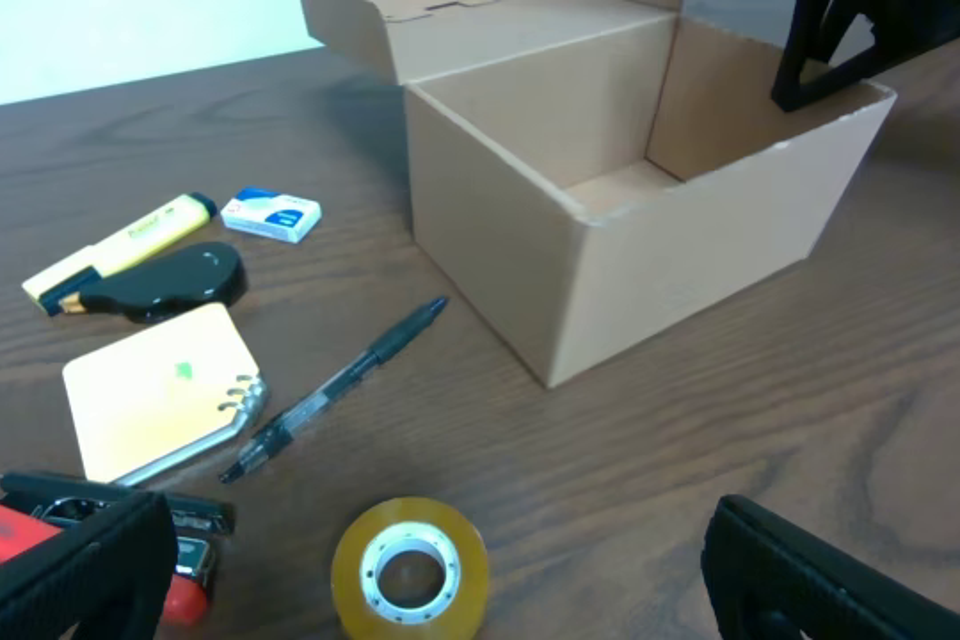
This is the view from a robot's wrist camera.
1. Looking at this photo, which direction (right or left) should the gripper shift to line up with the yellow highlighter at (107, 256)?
left
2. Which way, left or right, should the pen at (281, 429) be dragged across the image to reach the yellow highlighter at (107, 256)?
left
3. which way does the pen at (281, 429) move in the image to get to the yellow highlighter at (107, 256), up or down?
up
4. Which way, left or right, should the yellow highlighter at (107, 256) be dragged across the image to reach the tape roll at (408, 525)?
right
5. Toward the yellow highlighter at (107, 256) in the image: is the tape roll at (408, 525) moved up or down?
up
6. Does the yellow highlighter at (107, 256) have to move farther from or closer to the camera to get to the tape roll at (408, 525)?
closer
